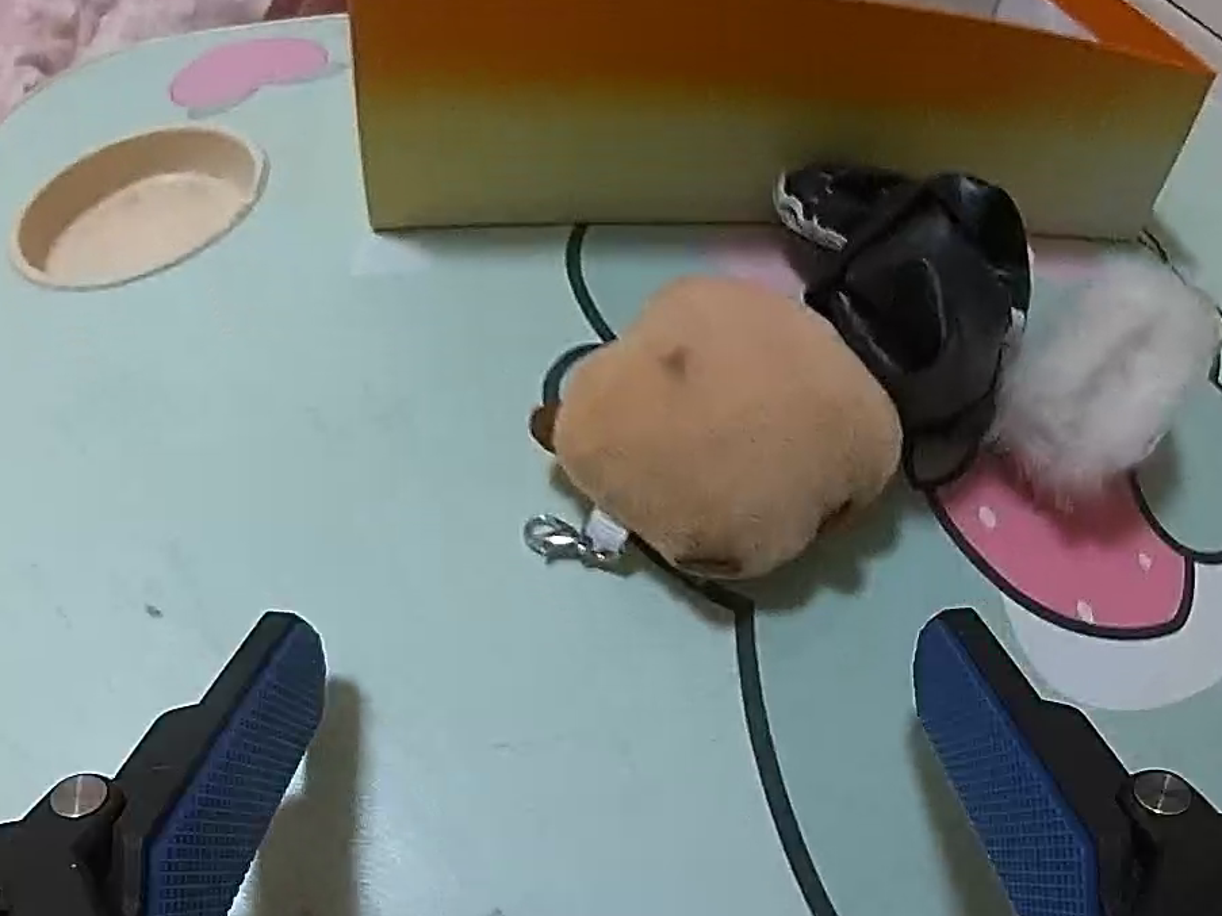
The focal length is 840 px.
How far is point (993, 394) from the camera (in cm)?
15.0
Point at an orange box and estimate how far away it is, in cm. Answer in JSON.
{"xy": [578, 38], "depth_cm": 16.3}
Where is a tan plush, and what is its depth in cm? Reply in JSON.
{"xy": [728, 429], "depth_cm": 12.5}
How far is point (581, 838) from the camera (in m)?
0.111
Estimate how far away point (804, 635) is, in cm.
13.6
